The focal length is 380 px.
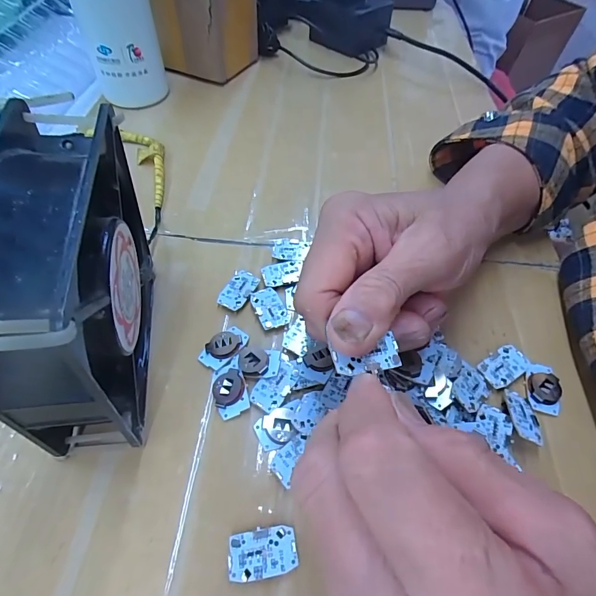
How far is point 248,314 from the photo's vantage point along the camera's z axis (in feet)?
0.791

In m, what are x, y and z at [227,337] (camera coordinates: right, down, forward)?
(-0.042, 0.024, 0.227)

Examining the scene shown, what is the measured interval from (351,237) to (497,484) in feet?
0.353

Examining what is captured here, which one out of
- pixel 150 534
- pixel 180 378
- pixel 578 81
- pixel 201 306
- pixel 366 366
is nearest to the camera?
pixel 366 366

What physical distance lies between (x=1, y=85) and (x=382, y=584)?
470 millimetres

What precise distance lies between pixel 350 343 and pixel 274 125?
0.298m

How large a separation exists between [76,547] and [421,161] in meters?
0.355

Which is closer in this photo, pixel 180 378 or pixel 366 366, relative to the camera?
pixel 366 366

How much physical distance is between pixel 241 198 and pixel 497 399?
230 mm

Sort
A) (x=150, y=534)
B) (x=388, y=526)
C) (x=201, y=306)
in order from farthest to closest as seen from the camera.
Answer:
(x=201, y=306)
(x=150, y=534)
(x=388, y=526)

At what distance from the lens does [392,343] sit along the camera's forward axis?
0.534ft

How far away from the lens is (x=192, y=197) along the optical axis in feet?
0.987

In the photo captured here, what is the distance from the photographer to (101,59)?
0.335 m

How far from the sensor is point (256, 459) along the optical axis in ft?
0.632

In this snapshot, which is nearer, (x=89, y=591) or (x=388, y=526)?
(x=388, y=526)

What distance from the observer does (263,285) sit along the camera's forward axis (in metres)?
0.251

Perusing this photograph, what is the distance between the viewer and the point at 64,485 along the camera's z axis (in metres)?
0.183

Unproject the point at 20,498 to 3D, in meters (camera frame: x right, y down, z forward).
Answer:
(-0.130, 0.094, 0.178)

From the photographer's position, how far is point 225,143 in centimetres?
34.8

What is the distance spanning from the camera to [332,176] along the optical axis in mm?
324

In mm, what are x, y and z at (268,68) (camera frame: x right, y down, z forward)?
(-35, -268, 442)

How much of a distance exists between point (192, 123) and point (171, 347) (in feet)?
0.804

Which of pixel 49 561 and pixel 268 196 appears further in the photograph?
pixel 268 196
